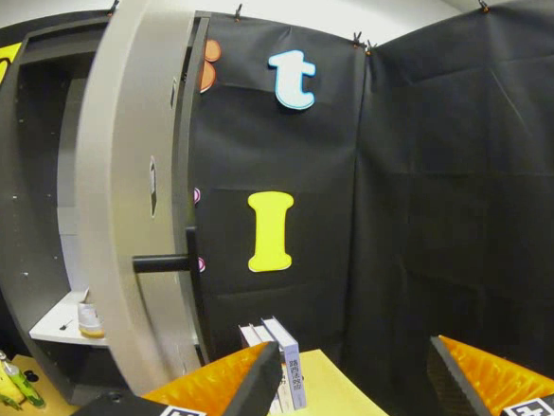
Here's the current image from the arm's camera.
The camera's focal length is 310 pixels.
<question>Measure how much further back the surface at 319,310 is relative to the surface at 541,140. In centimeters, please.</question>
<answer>Approx. 59.2 centimeters</answer>
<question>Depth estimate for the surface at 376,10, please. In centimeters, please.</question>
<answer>Approx. 111.7 centimeters</answer>
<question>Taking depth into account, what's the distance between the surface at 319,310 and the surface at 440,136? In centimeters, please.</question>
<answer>Approx. 81.7 centimeters</answer>
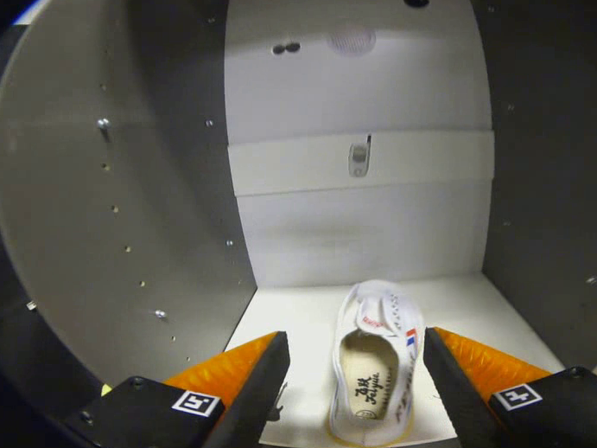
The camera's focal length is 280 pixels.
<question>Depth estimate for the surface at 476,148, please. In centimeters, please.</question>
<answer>Approx. 29.2 centimeters</answer>
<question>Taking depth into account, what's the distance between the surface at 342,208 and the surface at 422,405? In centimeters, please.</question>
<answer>Approx. 27.1 centimeters</answer>
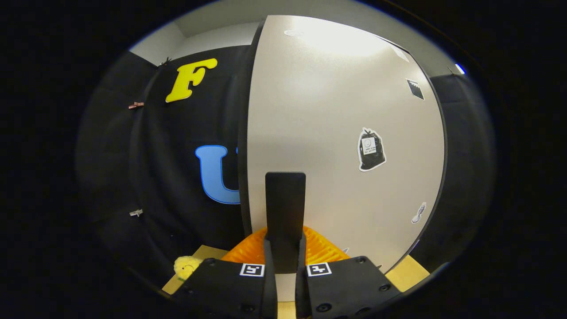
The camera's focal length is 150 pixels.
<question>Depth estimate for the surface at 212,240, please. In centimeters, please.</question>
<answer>Approx. 57.9 centimeters</answer>
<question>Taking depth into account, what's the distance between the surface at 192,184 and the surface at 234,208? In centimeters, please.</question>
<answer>Approx. 23.0 centimeters</answer>
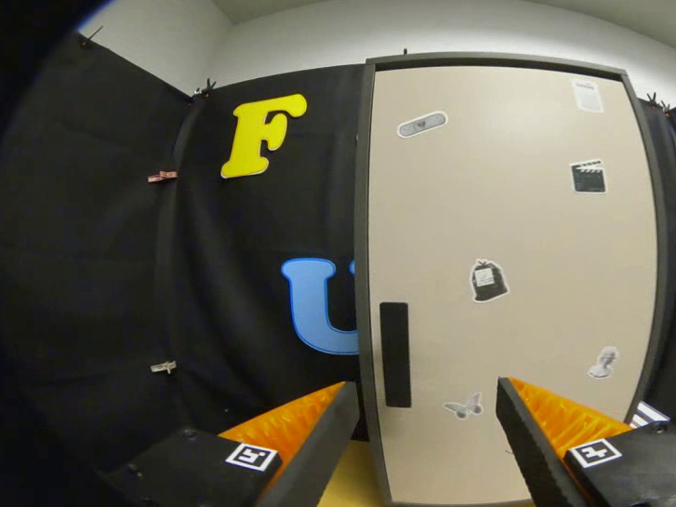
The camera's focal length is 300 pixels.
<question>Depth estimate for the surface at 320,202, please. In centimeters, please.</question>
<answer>Approx. 79.7 centimeters</answer>
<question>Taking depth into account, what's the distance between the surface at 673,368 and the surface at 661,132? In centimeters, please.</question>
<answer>Approx. 101.9 centimeters</answer>
